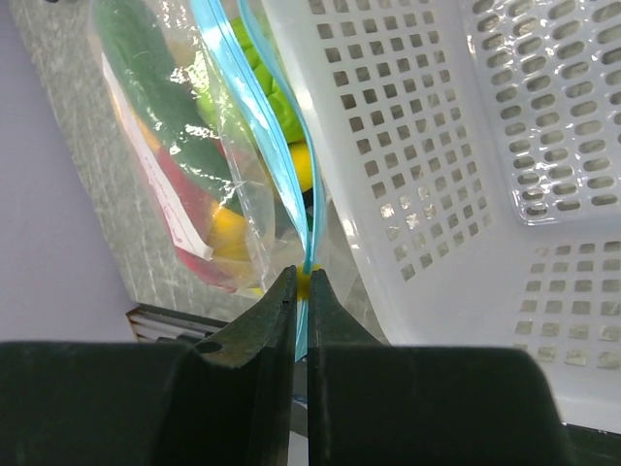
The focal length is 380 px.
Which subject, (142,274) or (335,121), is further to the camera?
(142,274)

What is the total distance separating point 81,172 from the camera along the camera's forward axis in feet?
2.122

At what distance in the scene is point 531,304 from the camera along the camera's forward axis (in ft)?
0.582

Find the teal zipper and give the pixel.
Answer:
[257,127]

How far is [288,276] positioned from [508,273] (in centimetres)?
12.8

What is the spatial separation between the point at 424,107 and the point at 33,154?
69.4 centimetres

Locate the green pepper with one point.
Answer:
[156,87]

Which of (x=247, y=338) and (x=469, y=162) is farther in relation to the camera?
(x=469, y=162)

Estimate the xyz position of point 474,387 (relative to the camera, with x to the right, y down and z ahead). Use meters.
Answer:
(0.013, 0.013, 0.031)

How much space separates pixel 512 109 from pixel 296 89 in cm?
12.1

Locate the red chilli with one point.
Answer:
(189,208)

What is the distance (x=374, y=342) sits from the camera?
8.0 centimetres

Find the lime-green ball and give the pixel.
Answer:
(267, 87)

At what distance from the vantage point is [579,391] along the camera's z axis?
13.4cm

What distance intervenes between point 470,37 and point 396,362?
0.220 metres

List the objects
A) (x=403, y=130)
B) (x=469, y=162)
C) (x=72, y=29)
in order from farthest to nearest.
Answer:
(x=72, y=29) → (x=469, y=162) → (x=403, y=130)

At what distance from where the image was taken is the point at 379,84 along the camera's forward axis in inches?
7.10

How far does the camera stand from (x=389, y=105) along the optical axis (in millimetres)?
183

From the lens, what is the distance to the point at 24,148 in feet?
2.054

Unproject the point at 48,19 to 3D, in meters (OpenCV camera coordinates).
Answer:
(-0.374, -0.293, 0.523)

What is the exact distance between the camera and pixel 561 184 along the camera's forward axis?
20.2 cm
